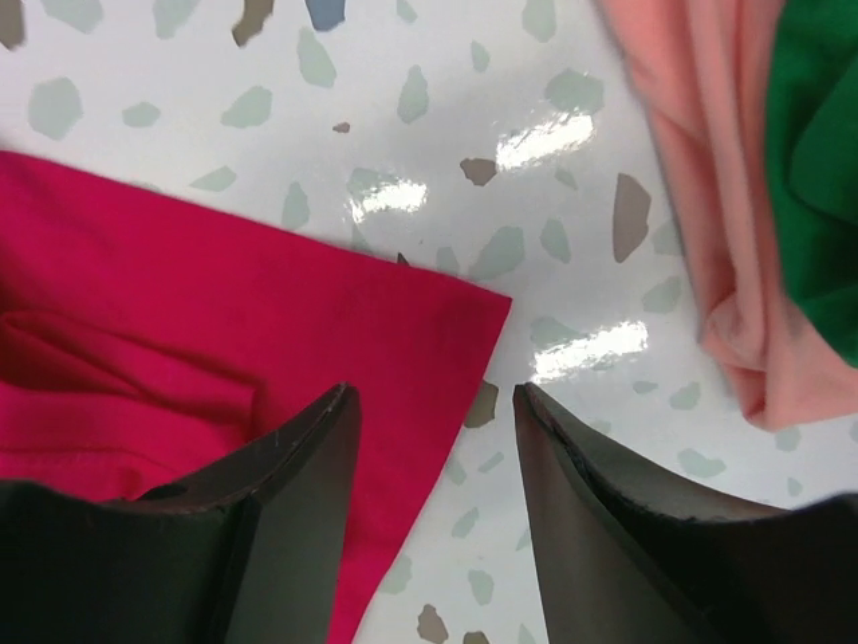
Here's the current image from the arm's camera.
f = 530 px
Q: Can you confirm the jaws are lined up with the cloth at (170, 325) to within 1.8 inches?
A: no
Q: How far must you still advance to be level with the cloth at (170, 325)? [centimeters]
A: 3.5
